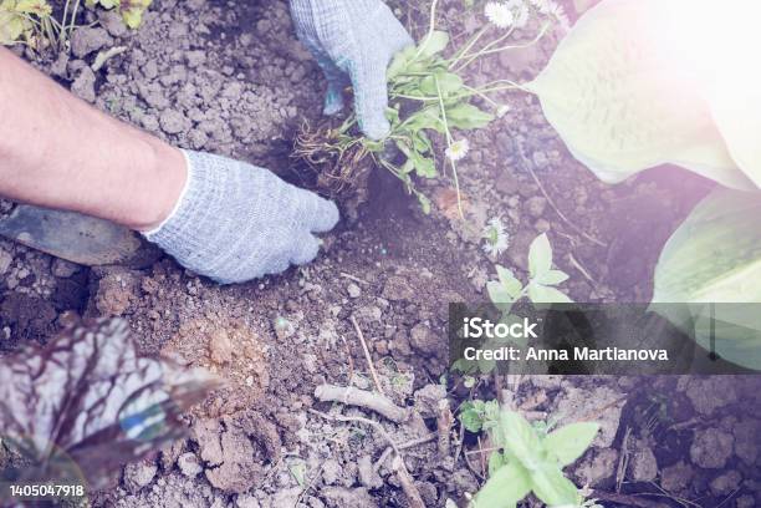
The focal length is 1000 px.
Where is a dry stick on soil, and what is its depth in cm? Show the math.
Location: (550, 199)
Endpoints: (517, 143), (599, 245)
Apparent span = √((599 - 517)² + (245 - 143)²) = 131 px
True span ≈ 11.5 cm
Depth = focal length · true span / apparent span = 1000 · 11.5 / 131 = 87.8 cm
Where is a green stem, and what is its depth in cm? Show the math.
Location: (449, 145)
Endpoints: (437, 76), (463, 219)
Apparent span = √((463 - 437)² + (219 - 76)²) = 145 px
True span ≈ 11.3 cm
Depth = focal length · true span / apparent span = 1000 · 11.3 / 145 = 77.9 cm
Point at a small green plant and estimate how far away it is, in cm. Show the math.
Location: (519, 293)
Endpoints: (465, 372), (551, 245)
Apparent span = √((551 - 465)² + (372 - 245)²) = 153 px
True span ≈ 11.2 cm
Depth = focal length · true span / apparent span = 1000 · 11.2 / 153 = 73.2 cm
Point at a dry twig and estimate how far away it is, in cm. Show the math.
Location: (362, 401)
Endpoints: (316, 389), (408, 413)
Apparent span = √((408 - 316)² + (413 - 389)²) = 95 px
True span ≈ 7.5 cm
Depth = focal length · true span / apparent span = 1000 · 7.5 / 95 = 78.9 cm
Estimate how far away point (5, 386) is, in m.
0.525
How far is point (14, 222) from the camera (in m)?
0.808
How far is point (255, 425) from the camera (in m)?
0.769
